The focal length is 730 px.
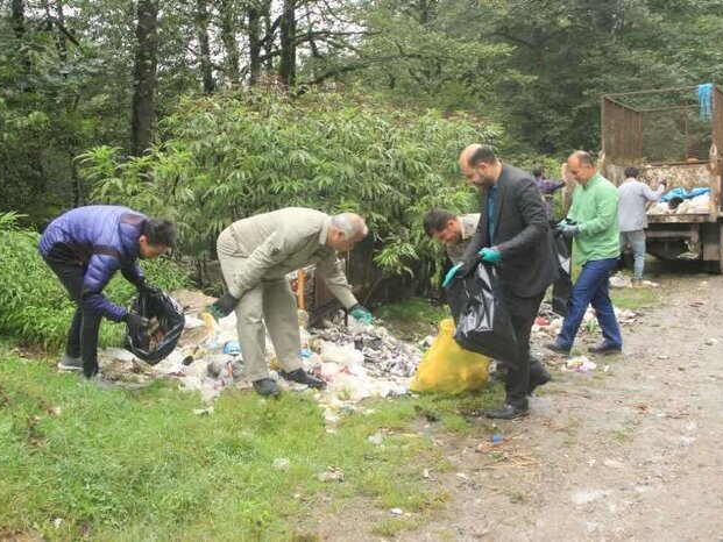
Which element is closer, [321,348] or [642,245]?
[321,348]

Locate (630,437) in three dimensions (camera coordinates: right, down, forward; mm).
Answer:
(1729, 1074, 4658)

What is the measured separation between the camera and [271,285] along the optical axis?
5409mm

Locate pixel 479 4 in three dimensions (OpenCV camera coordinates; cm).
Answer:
(364, -827, 2254)

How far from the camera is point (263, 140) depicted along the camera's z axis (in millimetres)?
7112

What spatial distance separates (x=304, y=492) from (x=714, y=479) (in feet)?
7.40

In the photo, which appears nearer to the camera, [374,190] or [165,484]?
[165,484]

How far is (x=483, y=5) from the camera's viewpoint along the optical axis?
22522 millimetres

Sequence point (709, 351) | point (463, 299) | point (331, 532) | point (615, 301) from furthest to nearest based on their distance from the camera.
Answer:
point (615, 301) > point (709, 351) > point (463, 299) > point (331, 532)

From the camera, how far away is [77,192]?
11725 millimetres

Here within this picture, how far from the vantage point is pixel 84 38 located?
11.9 meters

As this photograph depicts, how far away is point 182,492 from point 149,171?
4616 millimetres

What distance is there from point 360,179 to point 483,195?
278 cm

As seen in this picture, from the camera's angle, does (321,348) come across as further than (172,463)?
Yes

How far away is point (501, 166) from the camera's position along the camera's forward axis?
4690mm

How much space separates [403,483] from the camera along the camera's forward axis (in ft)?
13.1

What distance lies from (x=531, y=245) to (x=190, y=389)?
2.61 metres

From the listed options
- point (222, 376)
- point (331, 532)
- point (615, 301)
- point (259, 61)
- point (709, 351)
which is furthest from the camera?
point (259, 61)

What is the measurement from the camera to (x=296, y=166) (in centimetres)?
723

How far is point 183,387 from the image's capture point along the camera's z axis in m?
5.31

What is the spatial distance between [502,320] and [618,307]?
493cm

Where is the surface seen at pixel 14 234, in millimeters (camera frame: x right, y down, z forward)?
(-2984, -316, 6369)

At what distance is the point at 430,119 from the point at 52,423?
5.93 m
